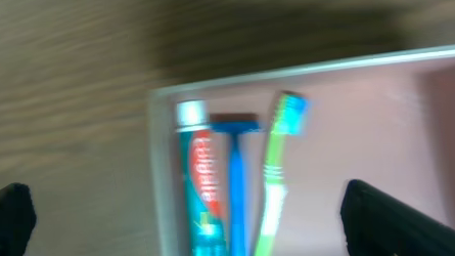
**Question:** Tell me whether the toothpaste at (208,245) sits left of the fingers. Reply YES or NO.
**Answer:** NO

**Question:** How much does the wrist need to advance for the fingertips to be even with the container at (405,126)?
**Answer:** The container is 14.0 cm ahead.

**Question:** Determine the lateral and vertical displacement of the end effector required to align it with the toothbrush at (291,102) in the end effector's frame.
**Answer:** The sideways and vertical offset from the gripper's axis to the toothbrush at (291,102) is 8.9 cm right and 5.8 cm down.

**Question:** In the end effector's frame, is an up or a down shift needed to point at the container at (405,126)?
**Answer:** To aim directly at the container at (405,126), the end effector must shift, in its own frame, down.

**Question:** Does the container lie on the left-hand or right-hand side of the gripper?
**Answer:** Right, as far as I can tell.

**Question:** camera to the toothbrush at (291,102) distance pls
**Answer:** Roughly 26.1 cm from the viewpoint.

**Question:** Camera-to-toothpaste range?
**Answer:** Roughly 24.5 cm from the viewpoint.

